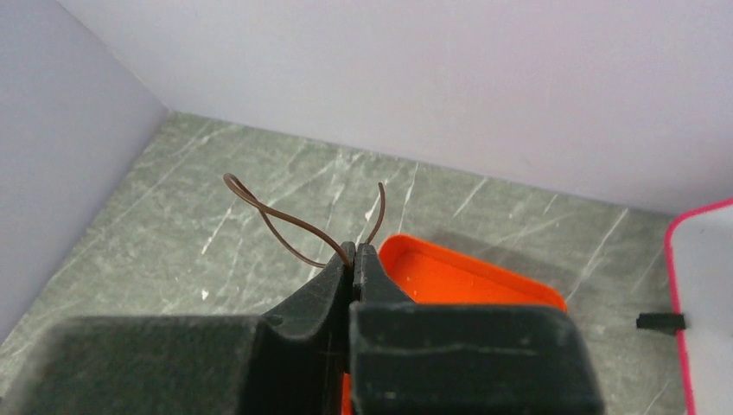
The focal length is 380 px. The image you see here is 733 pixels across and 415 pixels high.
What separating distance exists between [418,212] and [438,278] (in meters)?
0.090

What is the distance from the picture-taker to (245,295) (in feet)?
1.613

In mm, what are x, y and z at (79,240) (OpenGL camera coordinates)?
(-514, -61, -651)

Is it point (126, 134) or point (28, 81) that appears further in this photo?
point (126, 134)

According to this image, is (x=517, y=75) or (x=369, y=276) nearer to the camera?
(x=369, y=276)

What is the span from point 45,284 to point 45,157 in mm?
215

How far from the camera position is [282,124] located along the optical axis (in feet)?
1.927

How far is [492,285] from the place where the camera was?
39.6 cm

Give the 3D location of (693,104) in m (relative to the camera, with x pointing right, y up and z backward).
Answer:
(0.231, 0.073, -0.268)

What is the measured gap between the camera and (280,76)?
476 millimetres

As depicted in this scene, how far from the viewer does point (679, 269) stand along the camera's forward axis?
321mm

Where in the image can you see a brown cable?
(299, 224)

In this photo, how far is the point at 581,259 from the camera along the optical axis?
0.383 metres

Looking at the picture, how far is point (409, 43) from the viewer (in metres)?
0.337

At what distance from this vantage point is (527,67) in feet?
0.994

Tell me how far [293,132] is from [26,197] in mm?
441

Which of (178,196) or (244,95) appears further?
(178,196)

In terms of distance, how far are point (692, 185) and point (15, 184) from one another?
880 mm
